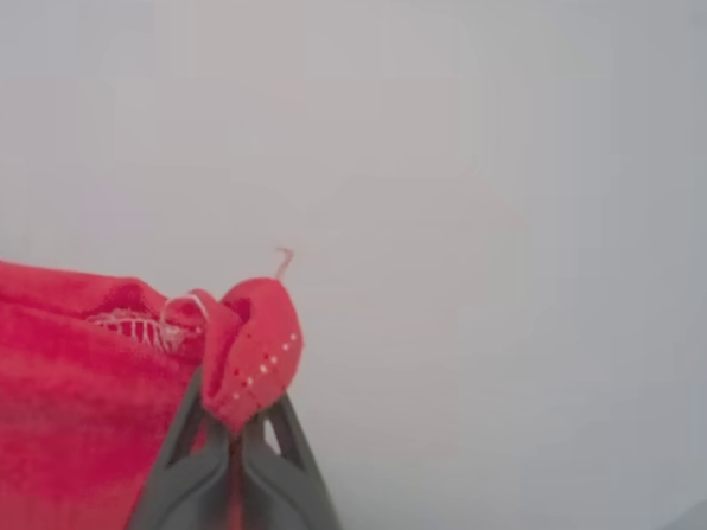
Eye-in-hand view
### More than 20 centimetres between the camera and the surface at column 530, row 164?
Yes

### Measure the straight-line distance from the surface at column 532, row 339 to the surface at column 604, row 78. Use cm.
18.0 centimetres

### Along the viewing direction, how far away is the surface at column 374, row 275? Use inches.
17.0 inches

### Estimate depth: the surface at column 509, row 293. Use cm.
41.9 centimetres

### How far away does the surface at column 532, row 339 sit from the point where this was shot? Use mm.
436 millimetres

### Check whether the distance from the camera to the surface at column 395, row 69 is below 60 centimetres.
Yes

